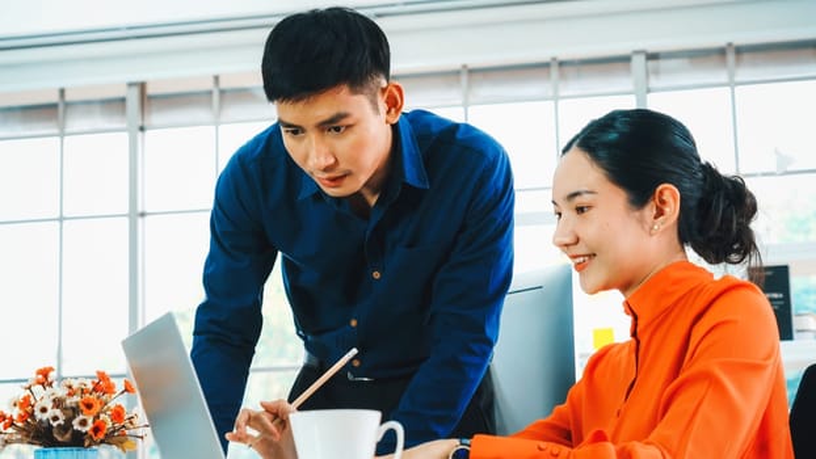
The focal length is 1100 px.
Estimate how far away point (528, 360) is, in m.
1.729
